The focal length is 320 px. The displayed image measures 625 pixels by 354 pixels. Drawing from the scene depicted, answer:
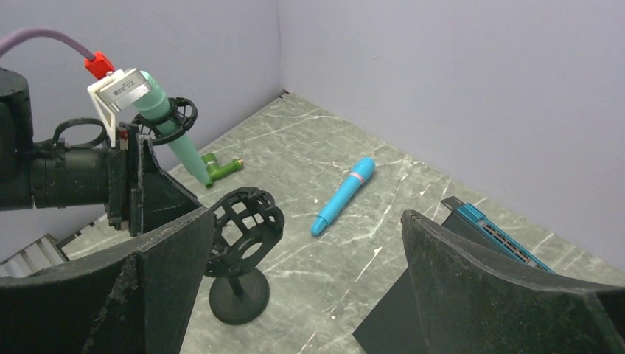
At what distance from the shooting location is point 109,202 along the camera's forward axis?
0.298 metres

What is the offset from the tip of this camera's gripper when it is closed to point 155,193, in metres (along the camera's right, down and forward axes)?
(-0.159, 0.000, 0.174)

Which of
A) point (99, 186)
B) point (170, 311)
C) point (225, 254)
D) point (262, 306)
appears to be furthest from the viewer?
point (262, 306)

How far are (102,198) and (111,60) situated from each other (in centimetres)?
41.5

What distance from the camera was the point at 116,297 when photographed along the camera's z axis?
79mm

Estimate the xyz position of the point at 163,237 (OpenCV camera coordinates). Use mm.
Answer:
(-51, 20, 104)

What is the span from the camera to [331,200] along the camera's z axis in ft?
2.323

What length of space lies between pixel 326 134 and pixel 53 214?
0.646 meters

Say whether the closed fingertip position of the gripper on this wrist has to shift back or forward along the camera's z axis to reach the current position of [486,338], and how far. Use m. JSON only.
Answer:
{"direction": "back", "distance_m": 0.076}

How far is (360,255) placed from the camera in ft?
2.150

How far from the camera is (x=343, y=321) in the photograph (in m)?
0.573

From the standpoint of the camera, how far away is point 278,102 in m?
0.968

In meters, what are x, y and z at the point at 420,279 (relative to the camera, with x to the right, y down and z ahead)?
(0.039, 0.039, 0.120)

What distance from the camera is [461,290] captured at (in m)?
0.086

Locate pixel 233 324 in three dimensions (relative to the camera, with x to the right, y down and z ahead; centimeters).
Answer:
(-15.1, 26.3, 56.4)

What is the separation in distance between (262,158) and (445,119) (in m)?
0.451

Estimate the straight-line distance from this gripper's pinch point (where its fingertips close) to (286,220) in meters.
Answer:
0.564

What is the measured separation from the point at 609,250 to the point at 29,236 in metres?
1.172

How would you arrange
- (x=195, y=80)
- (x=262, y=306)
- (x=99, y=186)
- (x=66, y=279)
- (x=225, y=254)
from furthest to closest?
(x=195, y=80) > (x=262, y=306) > (x=225, y=254) > (x=99, y=186) > (x=66, y=279)

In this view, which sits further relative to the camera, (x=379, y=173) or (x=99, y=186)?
(x=379, y=173)

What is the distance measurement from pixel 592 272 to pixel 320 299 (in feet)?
1.817

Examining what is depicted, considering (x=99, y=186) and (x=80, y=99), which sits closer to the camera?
(x=99, y=186)

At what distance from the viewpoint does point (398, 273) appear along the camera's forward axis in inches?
24.88

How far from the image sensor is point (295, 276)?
0.625 meters

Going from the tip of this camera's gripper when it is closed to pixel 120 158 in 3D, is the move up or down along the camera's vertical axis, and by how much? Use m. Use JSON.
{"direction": "up", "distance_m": 0.035}

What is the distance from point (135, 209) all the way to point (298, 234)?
1.356ft
